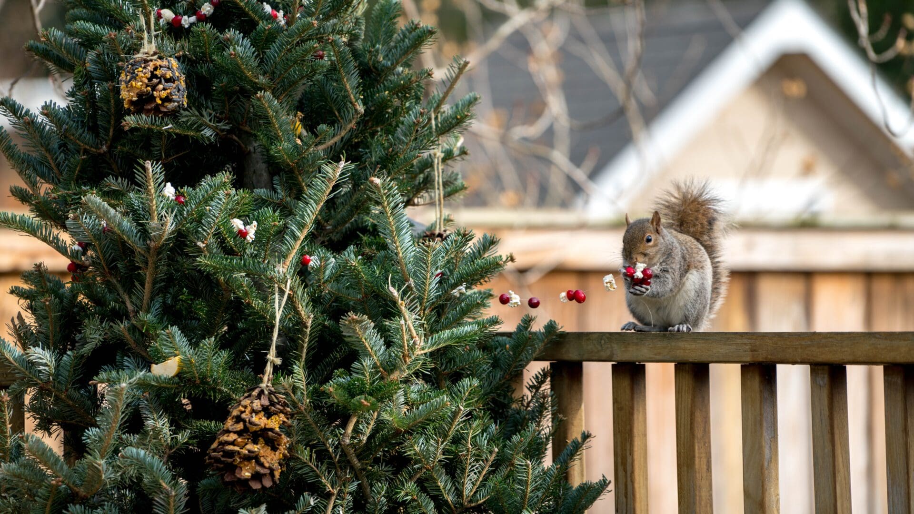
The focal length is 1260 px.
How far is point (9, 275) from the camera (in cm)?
215.6
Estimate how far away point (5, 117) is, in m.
1.529
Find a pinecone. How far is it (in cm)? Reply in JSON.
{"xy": [252, 441], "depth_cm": 126.2}
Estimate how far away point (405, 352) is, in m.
1.377
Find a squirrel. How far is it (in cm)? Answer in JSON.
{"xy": [676, 261], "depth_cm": 171.1}
